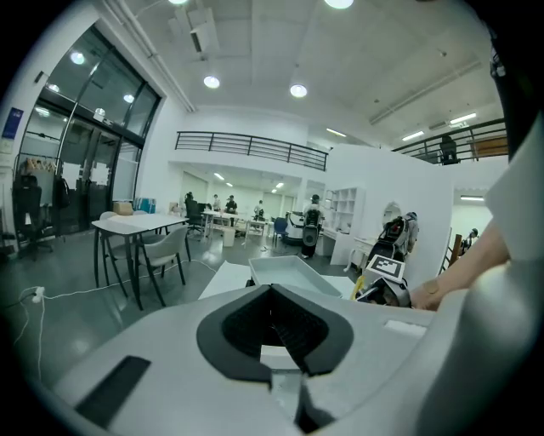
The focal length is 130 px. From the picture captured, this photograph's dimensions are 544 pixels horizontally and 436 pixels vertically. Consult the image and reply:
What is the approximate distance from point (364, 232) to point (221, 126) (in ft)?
19.195

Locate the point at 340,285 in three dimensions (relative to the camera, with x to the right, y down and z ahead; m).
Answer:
(0.371, 0.354, 0.603)

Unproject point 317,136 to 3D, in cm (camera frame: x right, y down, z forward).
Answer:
(220.9, -399.9, 537.8)

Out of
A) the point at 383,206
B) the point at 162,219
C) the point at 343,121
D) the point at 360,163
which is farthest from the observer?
the point at 343,121

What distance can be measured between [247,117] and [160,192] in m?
4.423

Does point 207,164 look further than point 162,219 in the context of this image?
Yes

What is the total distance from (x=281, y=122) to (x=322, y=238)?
15.201 ft

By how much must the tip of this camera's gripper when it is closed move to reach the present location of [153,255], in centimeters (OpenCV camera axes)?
(-101.9, 24.7, 74.9)

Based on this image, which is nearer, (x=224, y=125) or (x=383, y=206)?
(x=383, y=206)

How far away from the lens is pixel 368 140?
4515 mm

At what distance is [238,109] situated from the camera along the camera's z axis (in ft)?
13.430

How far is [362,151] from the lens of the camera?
8.752 ft

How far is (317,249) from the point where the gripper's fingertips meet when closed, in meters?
3.732

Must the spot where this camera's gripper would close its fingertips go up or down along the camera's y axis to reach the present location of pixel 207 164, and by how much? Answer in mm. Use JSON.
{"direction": "up", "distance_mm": 2086}

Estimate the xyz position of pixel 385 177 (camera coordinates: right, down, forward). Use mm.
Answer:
(2321, -864, 2054)

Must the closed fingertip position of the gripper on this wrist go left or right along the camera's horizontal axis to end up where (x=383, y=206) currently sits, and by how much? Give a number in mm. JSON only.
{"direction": "right", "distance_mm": 2251}

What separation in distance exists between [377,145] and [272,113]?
5041mm

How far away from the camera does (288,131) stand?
447.4cm

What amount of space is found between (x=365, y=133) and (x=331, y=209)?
445.9cm

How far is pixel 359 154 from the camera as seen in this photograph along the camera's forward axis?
279.2 centimetres

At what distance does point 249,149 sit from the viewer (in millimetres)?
4320

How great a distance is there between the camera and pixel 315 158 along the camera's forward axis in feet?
15.321

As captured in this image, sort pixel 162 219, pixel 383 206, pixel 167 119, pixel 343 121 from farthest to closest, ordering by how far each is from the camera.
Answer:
pixel 343 121, pixel 167 119, pixel 383 206, pixel 162 219

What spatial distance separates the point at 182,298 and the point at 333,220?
3.784 m

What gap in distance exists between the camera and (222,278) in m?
0.506

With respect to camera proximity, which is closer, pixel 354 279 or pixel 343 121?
pixel 354 279

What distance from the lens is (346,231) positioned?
3.039 meters
